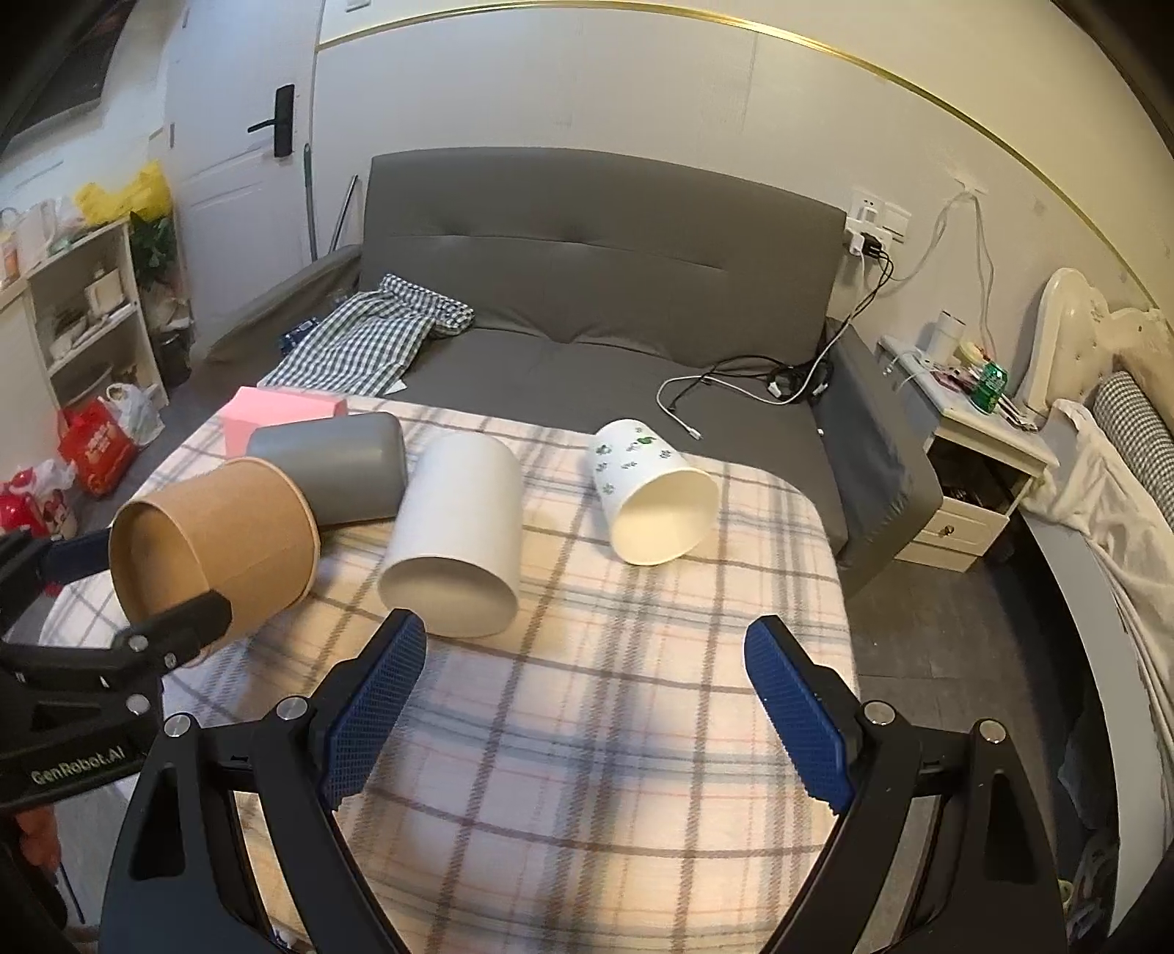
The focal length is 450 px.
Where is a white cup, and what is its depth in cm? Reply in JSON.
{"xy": [458, 536], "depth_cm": 19.6}
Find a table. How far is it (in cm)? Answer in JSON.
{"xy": [660, 734], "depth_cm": 20.1}
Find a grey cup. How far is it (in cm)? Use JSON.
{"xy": [337, 463], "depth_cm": 24.0}
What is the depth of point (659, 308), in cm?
92.8
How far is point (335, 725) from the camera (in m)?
0.063
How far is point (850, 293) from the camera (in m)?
0.911
